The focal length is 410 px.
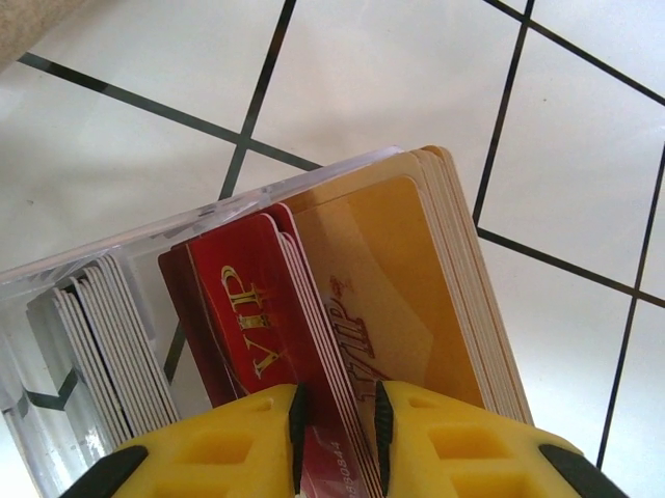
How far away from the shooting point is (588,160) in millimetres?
194

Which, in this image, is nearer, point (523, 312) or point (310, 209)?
point (310, 209)

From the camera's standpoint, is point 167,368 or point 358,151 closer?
point 167,368

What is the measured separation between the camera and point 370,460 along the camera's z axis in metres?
0.095

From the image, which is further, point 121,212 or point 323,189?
point 121,212

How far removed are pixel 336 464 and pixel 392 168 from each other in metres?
0.068

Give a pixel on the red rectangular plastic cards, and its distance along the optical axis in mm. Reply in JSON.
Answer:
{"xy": [244, 310], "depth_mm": 94}

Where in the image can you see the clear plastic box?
[63, 279]

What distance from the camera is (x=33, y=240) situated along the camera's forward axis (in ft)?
0.415

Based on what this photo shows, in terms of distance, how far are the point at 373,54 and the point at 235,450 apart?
5.85 inches

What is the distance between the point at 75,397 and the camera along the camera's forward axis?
0.129 meters

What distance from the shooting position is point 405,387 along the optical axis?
0.084 metres

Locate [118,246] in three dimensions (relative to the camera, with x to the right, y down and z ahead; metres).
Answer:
(-0.069, -0.002, 0.133)

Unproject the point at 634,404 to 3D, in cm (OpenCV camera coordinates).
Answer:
(14.9, 7.5, 20.1)

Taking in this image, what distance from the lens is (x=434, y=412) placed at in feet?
0.242

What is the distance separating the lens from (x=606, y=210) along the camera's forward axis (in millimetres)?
197

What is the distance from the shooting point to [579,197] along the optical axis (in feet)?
0.629

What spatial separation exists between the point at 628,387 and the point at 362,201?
194mm

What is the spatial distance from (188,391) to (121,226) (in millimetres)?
59
